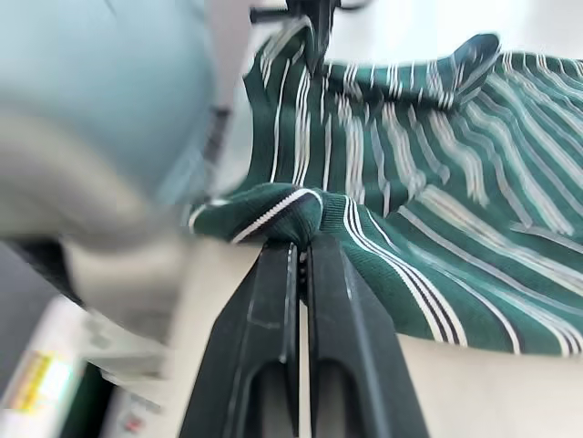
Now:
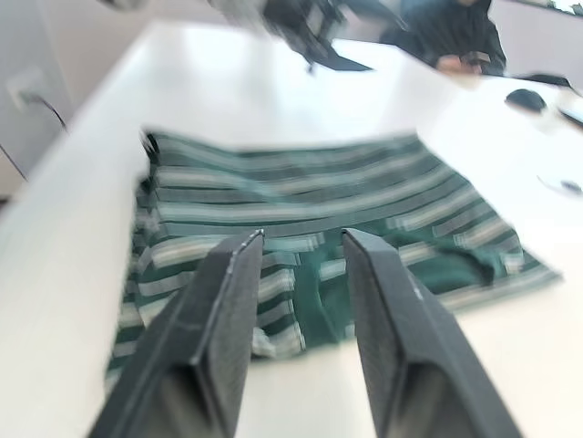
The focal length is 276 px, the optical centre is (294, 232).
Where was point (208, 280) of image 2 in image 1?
on the gripper
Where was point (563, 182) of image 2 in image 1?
out of view
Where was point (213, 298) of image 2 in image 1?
on the gripper
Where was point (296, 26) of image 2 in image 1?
out of view
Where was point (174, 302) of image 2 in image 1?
on the gripper
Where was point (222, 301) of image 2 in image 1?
on the gripper
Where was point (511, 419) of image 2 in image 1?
on the gripper
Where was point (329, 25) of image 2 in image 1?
out of view
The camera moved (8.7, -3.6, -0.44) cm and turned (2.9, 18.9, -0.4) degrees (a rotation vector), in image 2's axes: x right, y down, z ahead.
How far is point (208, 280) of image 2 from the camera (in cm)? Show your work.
Match in image 1: it moves with the camera, so can't triangulate
Depth: about 6.6 cm
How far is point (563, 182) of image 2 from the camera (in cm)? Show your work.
Match in image 1: out of view, so can't triangulate
Depth: about 38.6 cm
